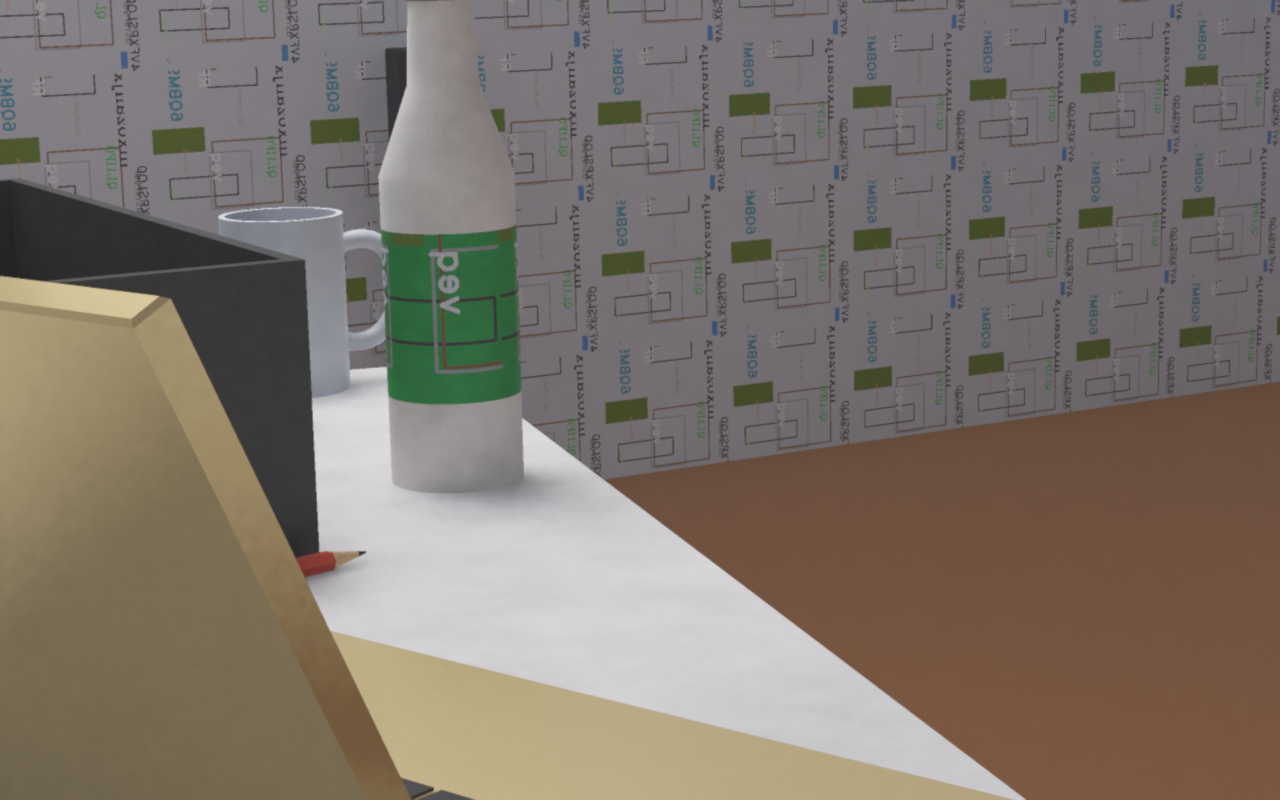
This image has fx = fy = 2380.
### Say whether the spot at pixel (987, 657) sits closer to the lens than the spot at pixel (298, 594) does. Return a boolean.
False

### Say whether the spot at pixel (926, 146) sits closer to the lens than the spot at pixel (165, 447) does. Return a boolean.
False

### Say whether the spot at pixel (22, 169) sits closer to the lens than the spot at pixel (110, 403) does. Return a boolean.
False

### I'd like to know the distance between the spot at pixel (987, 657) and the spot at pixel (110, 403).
337.7 centimeters

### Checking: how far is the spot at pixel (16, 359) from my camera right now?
37.8 centimeters

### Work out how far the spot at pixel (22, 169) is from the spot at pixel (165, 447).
401.7 centimeters

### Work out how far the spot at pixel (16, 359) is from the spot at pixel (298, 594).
5.8 centimeters

